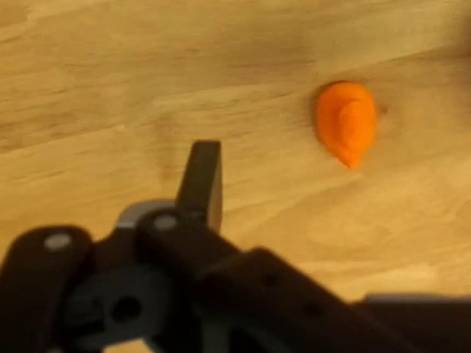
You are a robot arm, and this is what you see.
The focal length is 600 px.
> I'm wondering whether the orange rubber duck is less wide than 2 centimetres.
No
